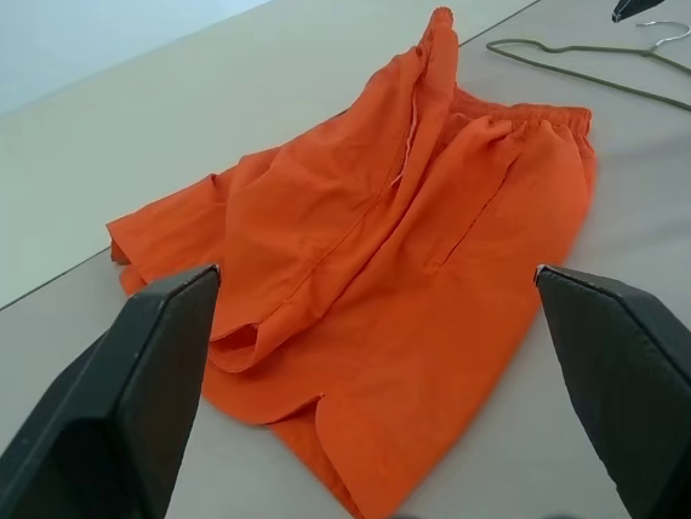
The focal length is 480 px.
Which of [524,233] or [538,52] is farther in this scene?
[538,52]

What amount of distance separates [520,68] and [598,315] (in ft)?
1.612

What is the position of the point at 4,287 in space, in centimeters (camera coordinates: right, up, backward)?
(-25.8, -2.2, -35.1)

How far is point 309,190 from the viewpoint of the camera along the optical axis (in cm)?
32.8

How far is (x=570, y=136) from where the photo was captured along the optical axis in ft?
1.220

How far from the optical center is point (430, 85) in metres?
0.394

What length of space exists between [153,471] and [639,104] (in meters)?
0.492

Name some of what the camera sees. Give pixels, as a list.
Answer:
- thin greenish wire hanger (599, 56)

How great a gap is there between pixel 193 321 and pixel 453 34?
15.52 inches

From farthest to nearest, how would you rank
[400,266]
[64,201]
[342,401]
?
[64,201]
[400,266]
[342,401]

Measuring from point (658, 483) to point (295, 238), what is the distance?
0.263 metres

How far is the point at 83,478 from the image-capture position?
0.060 metres

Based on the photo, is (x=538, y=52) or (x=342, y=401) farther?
(x=538, y=52)

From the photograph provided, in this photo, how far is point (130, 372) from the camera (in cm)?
6.3

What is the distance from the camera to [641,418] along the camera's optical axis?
0.070m

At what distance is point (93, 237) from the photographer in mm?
383

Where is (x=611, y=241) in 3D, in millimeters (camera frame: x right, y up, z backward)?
(174, 12, -315)

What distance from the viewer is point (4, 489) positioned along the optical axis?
0.052 metres
